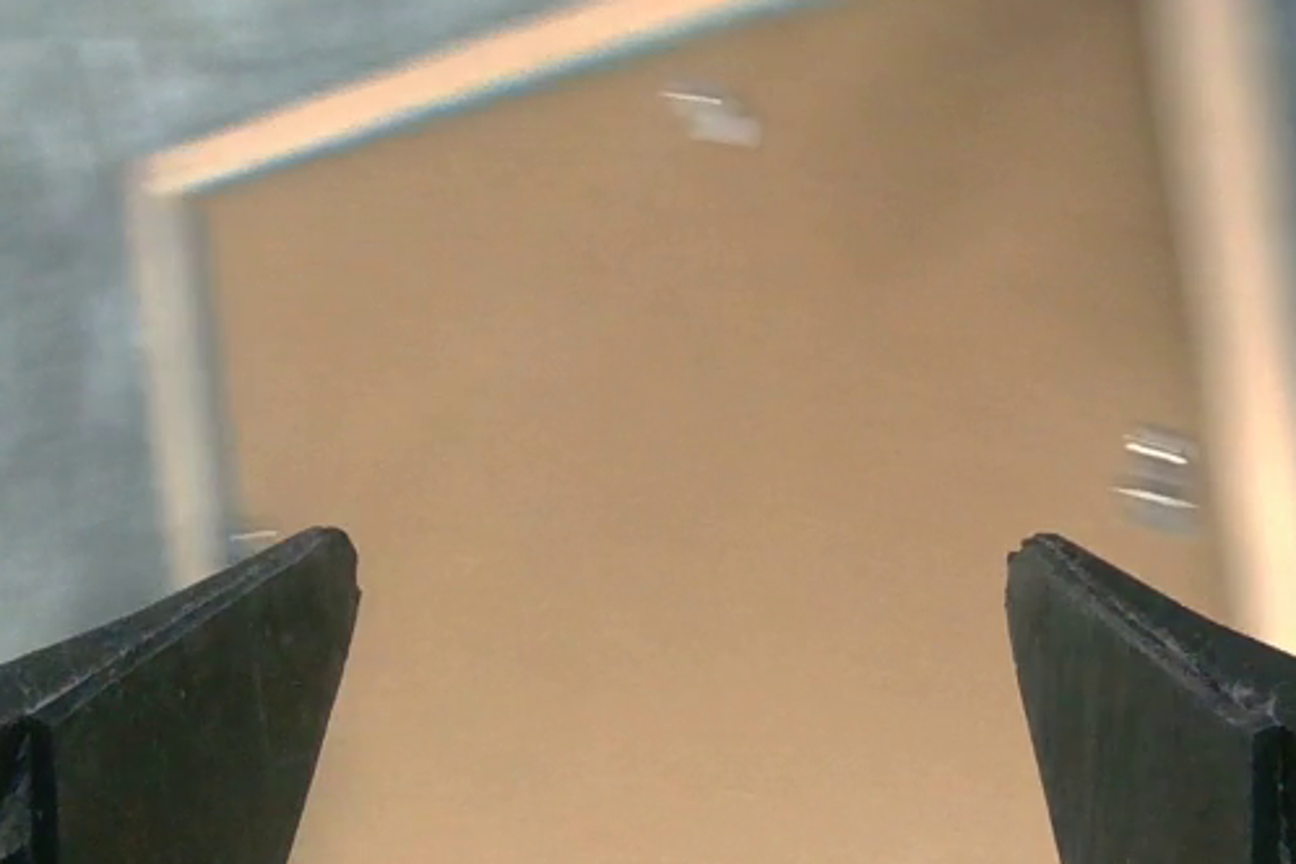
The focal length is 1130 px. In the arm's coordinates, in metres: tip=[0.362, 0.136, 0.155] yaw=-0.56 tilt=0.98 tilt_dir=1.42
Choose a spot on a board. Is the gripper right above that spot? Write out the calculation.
Board: at (690, 394)
Spot straight below the gripper: (1001, 492)
Gap right in the image ≈ -0.084 m
Gap up in the image ≈ 0.024 m
Image right, in the arm's axes = (cos(yaw), sin(yaw)) = (cos(-0.56), sin(-0.56)) = (0.847, -0.531)
Image up, in the arm's axes = (-sin(yaw), cos(yaw)) = (0.531, 0.847)
Move = gap right × image right + gap up × image up = -0.084 × (0.847, -0.531) + 0.024 × (0.531, 0.847) = (-0.058, 0.065) m
Target = tip + move = (0.362, 0.136) + (-0.058, 0.065) = (0.304, 0.201) m
Distance to move = √((-0.058)² + 0.065²) = 0.087 m
Lined up (within 0.02 m)? 0.087 ≥ 0.02, so no
